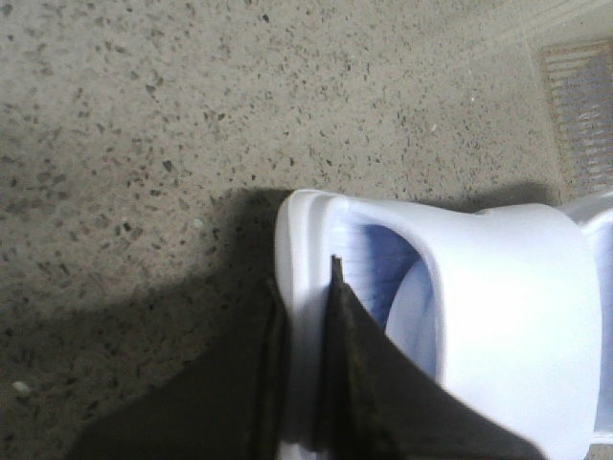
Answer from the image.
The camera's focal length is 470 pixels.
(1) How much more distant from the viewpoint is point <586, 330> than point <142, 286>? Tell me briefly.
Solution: By about 4.8 cm.
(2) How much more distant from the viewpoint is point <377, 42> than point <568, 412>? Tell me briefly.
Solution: By about 5.3 cm.
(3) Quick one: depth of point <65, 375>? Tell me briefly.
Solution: 10.5 cm or so.
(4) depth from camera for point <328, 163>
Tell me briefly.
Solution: Looks like 17.8 cm.
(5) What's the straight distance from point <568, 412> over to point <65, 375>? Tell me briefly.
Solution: Best guess: 16.2 cm.
